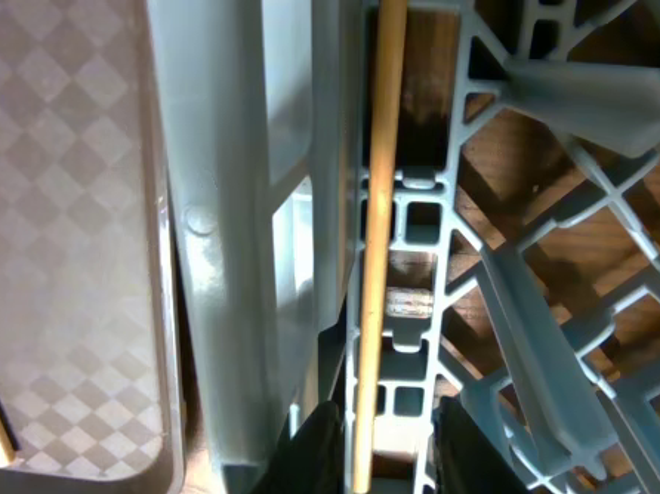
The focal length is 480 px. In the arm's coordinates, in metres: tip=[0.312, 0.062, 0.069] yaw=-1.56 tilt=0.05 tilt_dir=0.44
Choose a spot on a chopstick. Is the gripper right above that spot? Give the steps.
Chopstick: pixel (381, 222)
Where the gripper would land: (384, 301)
Offset right in the image ≈ -0.002 m
Offset up in the image ≈ 0.026 m
Image right, in the arm's axes = (cos(yaw), sin(yaw)) = (cos(-1.56), sin(-1.56)) = (0.011, -1.000)
Image up, in the arm's axes = (-sin(yaw), cos(yaw)) = (1.000, 0.011)
Move = offset right × image right + offset up × image up = -0.002 × (0.011, -1.000) + 0.026 × (1.000, 0.011) = (0.026, 0.002) m
New position = tip + move = (0.312, 0.062) + (0.026, 0.002) = (0.338, 0.064) m
Length of the move = √(0.026² + 0.002²) = 0.026 m
Lined up (within 0.02 m)? 0.026 ≥ 0.02, so no
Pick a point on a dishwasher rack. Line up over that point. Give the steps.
Dishwasher rack: pixel (228, 222)
Where the gripper would land: (384, 301)
Offset right in the image ≈ -0.018 m
Offset up in the image ≈ 0.050 m
Image right, in the arm's axes = (cos(yaw), sin(yaw)) = (cos(-1.56), sin(-1.56)) = (0.011, -1.000)
Image up, in the arm's axes = (-sin(yaw), cos(yaw)) = (1.000, 0.011)
Move = offset right × image right + offset up × image up = -0.018 × (0.011, -1.000) + 0.050 × (1.000, 0.011) = (0.050, 0.019) m
New position = tip + move = (0.312, 0.062) + (0.050, 0.019) = (0.362, 0.081) m
Length of the move = √(0.050² + 0.019²) = 0.053 m
Lined up to begin with (within 0.02 m)? 0.053 ≥ 0.02, so no
